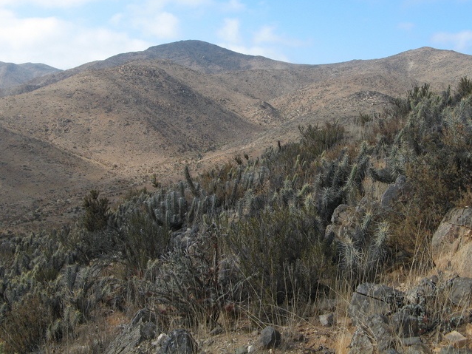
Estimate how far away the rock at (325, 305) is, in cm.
384.1
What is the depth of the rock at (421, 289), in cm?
335.9
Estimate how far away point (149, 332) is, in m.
3.762
